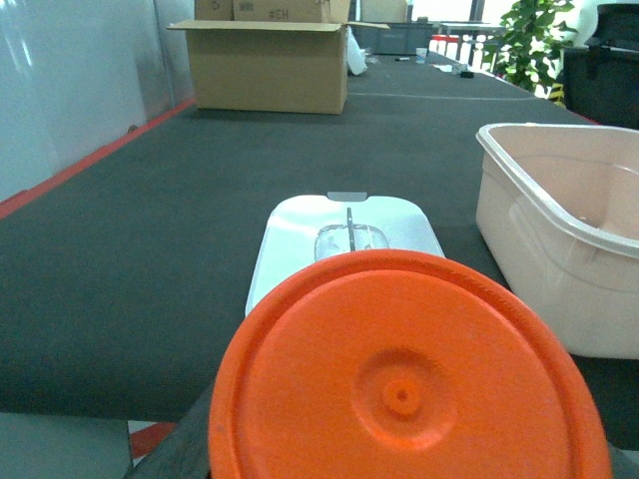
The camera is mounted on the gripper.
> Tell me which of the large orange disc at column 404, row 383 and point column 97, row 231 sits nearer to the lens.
Pretty sure it's the large orange disc at column 404, row 383.
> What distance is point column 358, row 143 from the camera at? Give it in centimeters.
Approximately 99.0 cm.
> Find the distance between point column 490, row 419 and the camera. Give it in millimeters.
Depth: 69 mm.
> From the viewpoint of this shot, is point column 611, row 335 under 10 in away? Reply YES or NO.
NO.
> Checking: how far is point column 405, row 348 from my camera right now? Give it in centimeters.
It's about 7.4 cm away.
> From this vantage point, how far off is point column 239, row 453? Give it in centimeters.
Close to 6.6 cm.
